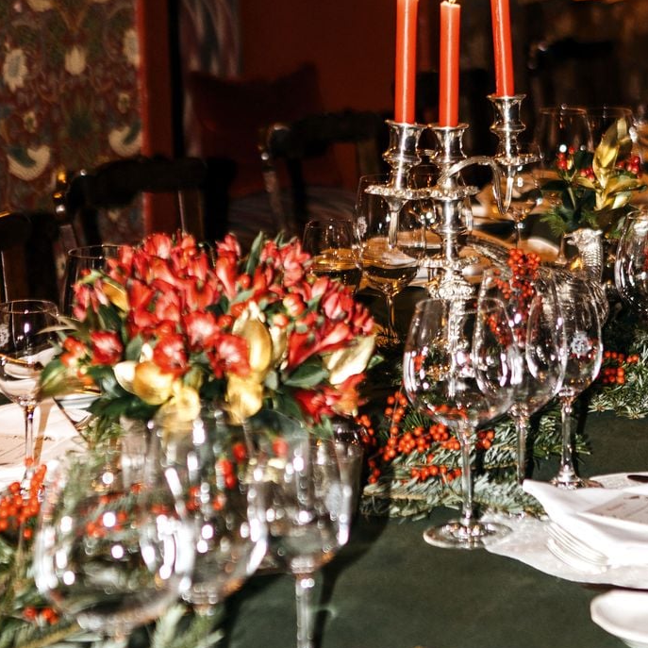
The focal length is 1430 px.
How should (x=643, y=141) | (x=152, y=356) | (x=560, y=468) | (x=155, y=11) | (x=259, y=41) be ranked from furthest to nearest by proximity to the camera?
(x=259, y=41), (x=155, y=11), (x=643, y=141), (x=560, y=468), (x=152, y=356)

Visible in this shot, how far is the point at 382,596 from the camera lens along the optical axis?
49.0 inches

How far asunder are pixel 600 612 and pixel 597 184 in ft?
3.19

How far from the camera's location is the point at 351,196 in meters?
4.43

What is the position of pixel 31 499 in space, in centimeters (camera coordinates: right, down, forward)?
(-26, 16, 129)

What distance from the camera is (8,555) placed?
1.23 m

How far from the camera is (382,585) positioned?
49.8 inches

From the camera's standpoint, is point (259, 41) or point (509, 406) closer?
point (509, 406)

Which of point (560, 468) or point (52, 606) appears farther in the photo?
point (560, 468)

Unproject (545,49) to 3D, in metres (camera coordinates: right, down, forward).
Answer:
(0.70, -0.87, 4.52)

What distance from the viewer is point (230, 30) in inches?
183

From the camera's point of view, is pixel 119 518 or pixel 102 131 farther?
pixel 102 131

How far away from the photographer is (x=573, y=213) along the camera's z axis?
2.04 meters

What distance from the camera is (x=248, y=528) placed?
1.00 m

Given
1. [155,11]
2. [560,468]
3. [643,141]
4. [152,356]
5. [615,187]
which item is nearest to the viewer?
[152,356]

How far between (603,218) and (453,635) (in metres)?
1.00

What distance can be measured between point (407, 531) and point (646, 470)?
0.32m

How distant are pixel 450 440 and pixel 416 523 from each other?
121 mm

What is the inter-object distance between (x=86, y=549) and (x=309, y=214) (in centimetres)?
318

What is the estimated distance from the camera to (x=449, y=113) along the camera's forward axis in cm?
164

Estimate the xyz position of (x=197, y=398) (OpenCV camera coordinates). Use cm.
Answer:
(-11, 6, 123)

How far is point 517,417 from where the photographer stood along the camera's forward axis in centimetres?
142

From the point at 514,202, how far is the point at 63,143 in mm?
2031
